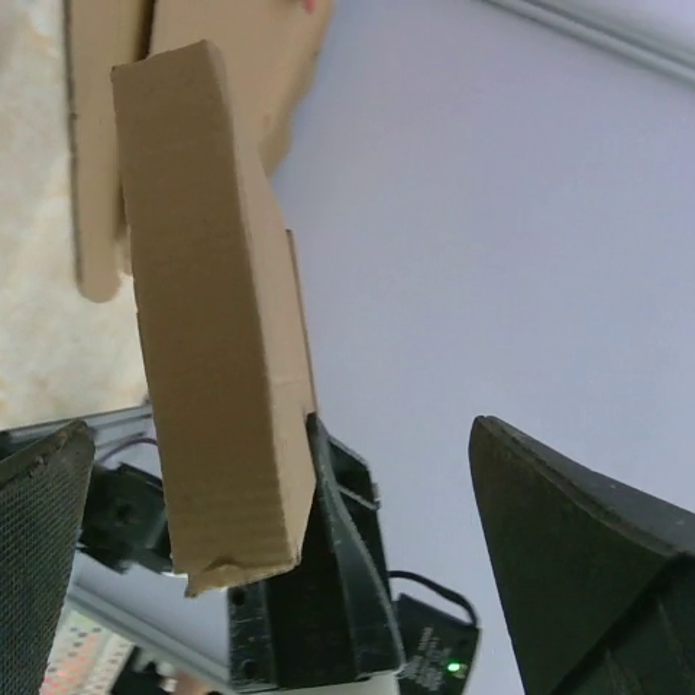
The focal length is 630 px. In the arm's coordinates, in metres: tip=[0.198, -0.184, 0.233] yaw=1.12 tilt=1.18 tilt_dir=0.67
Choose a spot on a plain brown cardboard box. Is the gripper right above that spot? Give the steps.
Plain brown cardboard box: at (220, 312)
Where the gripper would land: (245, 411)
Error right in the image ≈ 0.018 m (measured in the arm's xy plane; from this camera angle, the point appears left of the landing spot)
Error up in the image ≈ 0.006 m
Image right, in the arm's axes = (cos(yaw), sin(yaw)) = (cos(1.12), sin(1.12)) = (0.436, 0.900)
Image up, in the arm's axes = (-sin(yaw), cos(yaw)) = (-0.900, 0.436)
Move = error right × image right + error up × image up = 0.018 × (0.436, 0.900) + 0.006 × (-0.900, 0.436) = (0.002, 0.019) m
New position = tip + move = (0.198, -0.184) + (0.002, 0.019) = (0.200, -0.165) m
Distance to move = √(0.002² + 0.019²) = 0.019 m
Lined up (within 0.02 m)? 0.019 < 0.02, so yes
